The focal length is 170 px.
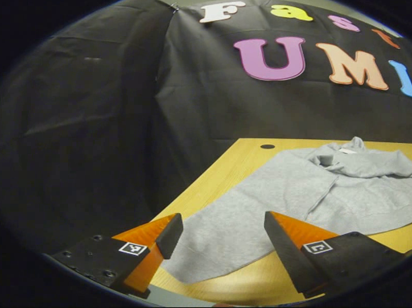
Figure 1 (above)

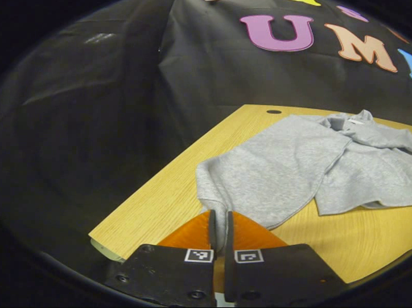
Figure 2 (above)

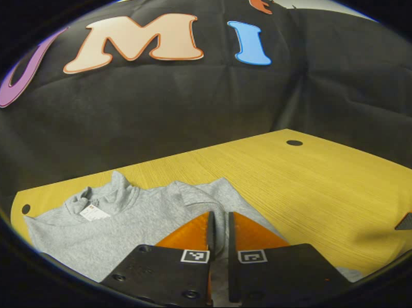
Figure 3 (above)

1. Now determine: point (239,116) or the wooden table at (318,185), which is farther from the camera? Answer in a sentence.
Point (239,116) is farther.
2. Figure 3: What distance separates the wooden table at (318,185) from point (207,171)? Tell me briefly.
~26.6 centimeters
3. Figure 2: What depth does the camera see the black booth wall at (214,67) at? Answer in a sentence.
That's 63.1 centimeters.
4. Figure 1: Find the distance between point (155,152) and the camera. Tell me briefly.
Around 80.4 centimeters.
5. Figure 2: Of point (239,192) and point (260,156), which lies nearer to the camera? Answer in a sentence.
Pretty sure it's point (239,192).
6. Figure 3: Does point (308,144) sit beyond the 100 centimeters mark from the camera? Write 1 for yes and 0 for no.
0
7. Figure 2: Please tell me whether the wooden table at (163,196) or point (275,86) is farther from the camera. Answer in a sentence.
Point (275,86) is deeper.
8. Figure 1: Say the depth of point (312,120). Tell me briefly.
Depth: 57.9 centimeters.
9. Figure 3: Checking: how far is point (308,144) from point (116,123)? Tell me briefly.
Estimated: 61.6 centimeters.
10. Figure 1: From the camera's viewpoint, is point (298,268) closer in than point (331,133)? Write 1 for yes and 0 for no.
1
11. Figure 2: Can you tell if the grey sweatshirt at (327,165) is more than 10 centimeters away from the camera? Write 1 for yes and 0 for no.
1
